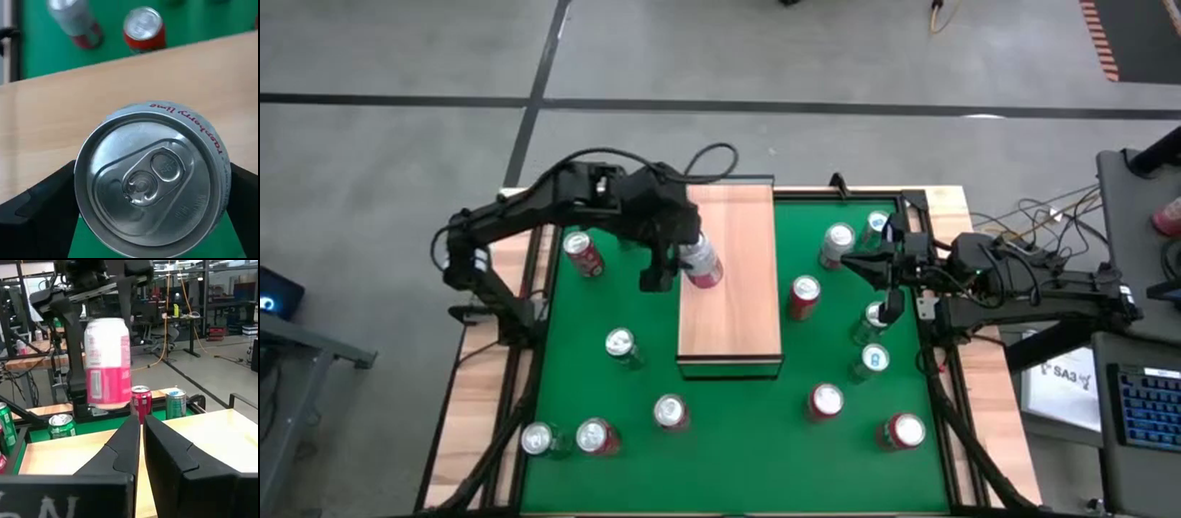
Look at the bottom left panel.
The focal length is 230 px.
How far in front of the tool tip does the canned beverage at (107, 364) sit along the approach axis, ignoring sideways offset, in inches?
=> 7.4
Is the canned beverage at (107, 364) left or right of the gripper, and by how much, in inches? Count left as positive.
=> +1.0
